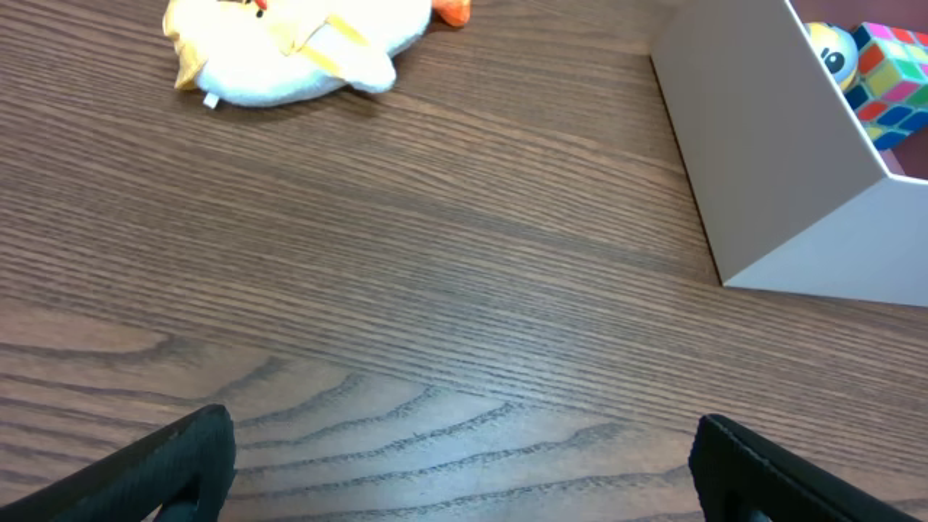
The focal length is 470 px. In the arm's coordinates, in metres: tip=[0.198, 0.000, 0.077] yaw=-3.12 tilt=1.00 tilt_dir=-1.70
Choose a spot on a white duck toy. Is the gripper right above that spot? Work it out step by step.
White duck toy: at (268, 51)
Going straight down, the gripper lands at: (408, 474)
Gap right in the picture ≈ -0.079 m
Gap up in the picture ≈ 0.171 m
Picture right, in the arm's axes = (cos(yaw), sin(yaw)) = (cos(-3.12), sin(-3.12)) = (-1.000, -0.022)
Picture up, in the arm's axes = (-sin(yaw), cos(yaw)) = (0.022, -1.000)
Move = gap right · picture right + gap up · picture up = -0.079 · (-1.000, -0.022) + 0.171 · (0.022, -1.000) = (0.083, -0.169) m
Goal = tip + move = (0.198, 0.000) + (0.083, -0.169) = (0.281, -0.169) m
Length of the move = √(0.083² + (-0.169)²) = 0.188 m
Lined up (within 0.02 m)? 0.188 ≥ 0.02, so no
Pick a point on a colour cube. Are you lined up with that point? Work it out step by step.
Colour cube: at (888, 94)
Going straight down, the gripper lands at: (408, 474)
Gap right in the picture ≈ 0.288 m
Gap up in the picture ≈ 0.226 m
Picture right, in the arm's axes = (cos(yaw), sin(yaw)) = (cos(-3.12), sin(-3.12)) = (-1.000, -0.022)
Picture up, in the arm's axes = (-sin(yaw), cos(yaw)) = (0.022, -1.000)
Move = gap right · picture right + gap up · picture up = 0.288 · (-1.000, -0.022) + 0.226 · (0.022, -1.000) = (-0.283, -0.232) m
Goal = tip + move = (0.198, 0.000) + (-0.283, -0.232) = (-0.085, -0.232) m
Length of the move = √((-0.283)² + (-0.232)²) = 0.366 m
Lined up (within 0.02 m)? 0.366 ≥ 0.02, so no
